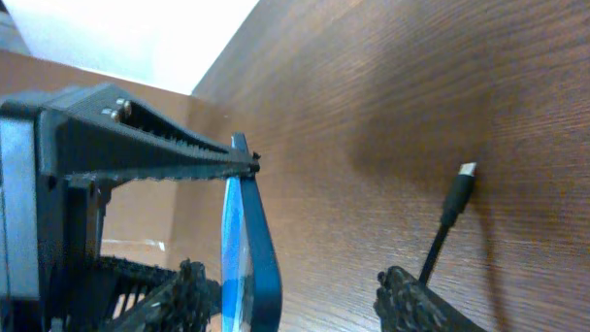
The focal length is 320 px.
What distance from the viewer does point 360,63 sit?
240 mm

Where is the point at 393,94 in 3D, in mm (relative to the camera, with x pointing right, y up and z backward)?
(65, 47, -205)

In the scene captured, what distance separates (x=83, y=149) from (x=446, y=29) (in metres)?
0.185

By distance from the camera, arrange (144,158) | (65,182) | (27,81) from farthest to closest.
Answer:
(27,81) > (65,182) > (144,158)

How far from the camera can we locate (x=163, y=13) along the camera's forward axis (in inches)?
21.37

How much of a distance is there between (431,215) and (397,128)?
59 millimetres

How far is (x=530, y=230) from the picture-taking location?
0.126 m

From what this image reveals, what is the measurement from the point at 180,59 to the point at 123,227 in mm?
423

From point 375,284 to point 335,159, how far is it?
0.318ft

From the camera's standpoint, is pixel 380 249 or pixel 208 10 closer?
pixel 380 249

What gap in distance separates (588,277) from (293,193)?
0.215 m

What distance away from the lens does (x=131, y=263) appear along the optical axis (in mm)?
181

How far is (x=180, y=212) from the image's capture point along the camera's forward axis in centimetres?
74.4

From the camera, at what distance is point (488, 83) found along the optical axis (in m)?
0.150

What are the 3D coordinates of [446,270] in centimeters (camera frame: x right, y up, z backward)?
(7.5, -5.1, -15.4)

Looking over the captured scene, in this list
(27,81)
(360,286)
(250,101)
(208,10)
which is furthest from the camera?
(27,81)

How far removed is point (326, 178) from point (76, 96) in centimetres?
18.1

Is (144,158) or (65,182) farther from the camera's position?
(65,182)

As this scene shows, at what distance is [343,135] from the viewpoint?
0.804 ft

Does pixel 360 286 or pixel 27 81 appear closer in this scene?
pixel 360 286

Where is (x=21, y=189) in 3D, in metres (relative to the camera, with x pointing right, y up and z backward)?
(-0.085, -0.007, -0.097)

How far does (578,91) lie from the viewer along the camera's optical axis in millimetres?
119

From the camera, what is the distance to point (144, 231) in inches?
30.68
